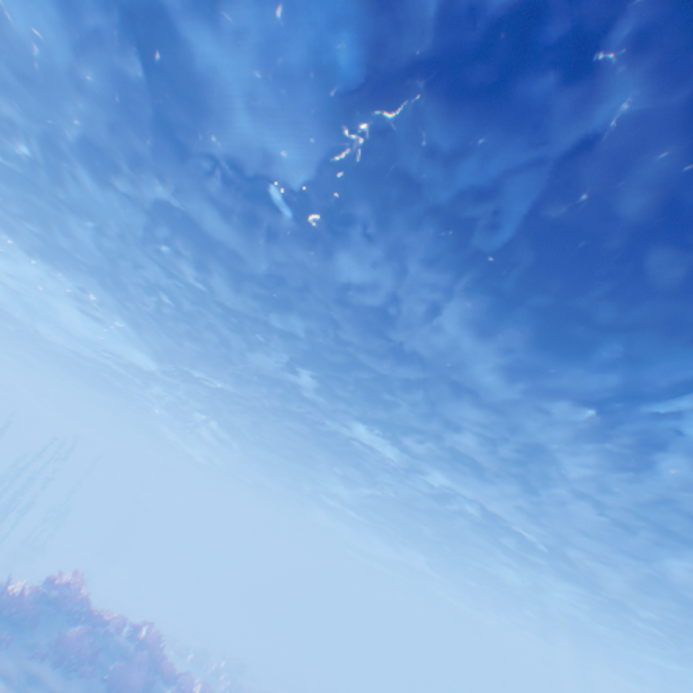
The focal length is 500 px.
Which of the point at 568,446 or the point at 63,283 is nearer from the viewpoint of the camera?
the point at 568,446

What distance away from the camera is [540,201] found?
27.5 ft

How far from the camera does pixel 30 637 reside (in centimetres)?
1573

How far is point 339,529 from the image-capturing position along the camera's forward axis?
52060mm

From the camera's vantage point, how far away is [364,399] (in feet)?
64.9

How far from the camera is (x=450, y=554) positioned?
37.7 m

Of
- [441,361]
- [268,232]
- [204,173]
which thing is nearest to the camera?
[204,173]

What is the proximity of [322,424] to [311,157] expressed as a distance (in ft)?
54.8

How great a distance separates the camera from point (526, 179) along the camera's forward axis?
8150 millimetres

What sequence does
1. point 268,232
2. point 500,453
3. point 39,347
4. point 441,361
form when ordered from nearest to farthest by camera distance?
point 268,232, point 441,361, point 500,453, point 39,347

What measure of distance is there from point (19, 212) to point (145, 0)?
1408cm

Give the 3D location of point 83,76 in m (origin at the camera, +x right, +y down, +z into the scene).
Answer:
(-5.76, -6.03, 11.45)

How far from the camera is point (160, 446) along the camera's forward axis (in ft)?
194

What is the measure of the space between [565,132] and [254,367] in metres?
17.5

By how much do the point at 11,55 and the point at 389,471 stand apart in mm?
22061

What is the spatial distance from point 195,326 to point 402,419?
9456mm

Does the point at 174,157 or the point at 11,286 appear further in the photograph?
the point at 11,286

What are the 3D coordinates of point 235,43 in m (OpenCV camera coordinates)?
(-1.90, -5.31, 8.72)

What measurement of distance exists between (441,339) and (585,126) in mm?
7382

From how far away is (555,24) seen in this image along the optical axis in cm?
604

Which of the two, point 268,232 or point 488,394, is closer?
point 268,232

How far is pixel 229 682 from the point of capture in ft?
99.3

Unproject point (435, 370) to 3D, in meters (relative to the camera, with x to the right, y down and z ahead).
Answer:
(2.77, 0.72, 15.24)
